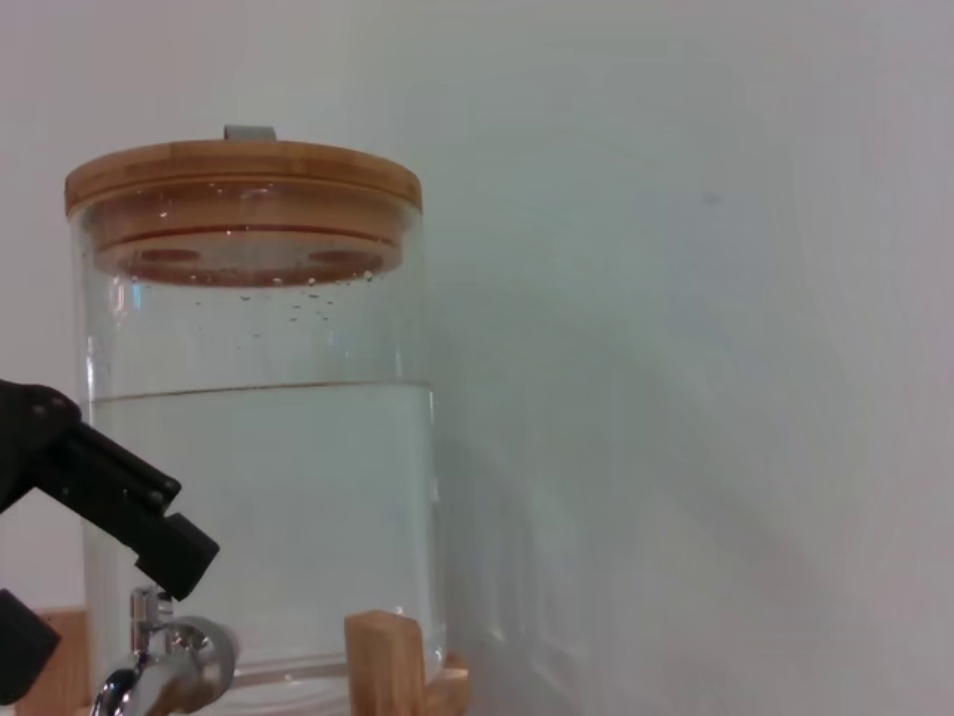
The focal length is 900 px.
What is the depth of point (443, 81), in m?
0.511
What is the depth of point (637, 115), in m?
0.448
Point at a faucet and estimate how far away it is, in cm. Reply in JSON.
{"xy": [176, 670], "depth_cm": 31.2}
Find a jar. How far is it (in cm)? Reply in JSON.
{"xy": [249, 302], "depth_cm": 34.7}
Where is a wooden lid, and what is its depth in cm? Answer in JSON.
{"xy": [206, 160], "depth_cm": 33.7}
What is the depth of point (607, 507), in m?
0.456
